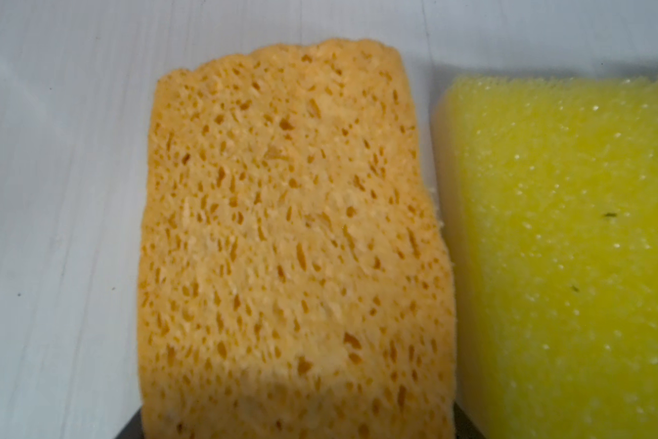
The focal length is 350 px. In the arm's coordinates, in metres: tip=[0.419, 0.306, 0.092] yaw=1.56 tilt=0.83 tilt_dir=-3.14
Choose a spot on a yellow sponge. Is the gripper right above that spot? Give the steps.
Yellow sponge: at (612, 393)
Going straight down, the gripper lands at: (302, 392)
Error right in the image ≈ 0.078 m
Error up in the image ≈ 0.001 m
Image right, in the arm's axes = (cos(yaw), sin(yaw)) = (cos(1.56), sin(1.56)) = (0.011, 1.000)
Image up, in the arm's axes = (-sin(yaw), cos(yaw)) = (-1.000, 0.011)
Move = error right × image right + error up × image up = 0.078 × (0.011, 1.000) + 0.001 × (-1.000, 0.011) = (0.000, 0.078) m
Goal = tip + move = (0.419, 0.306) + (0.000, 0.078) = (0.419, 0.384) m
Distance to move = √(0.000² + 0.078²) = 0.078 m
Lined up (within 0.02 m)? 0.078 ≥ 0.02, so no
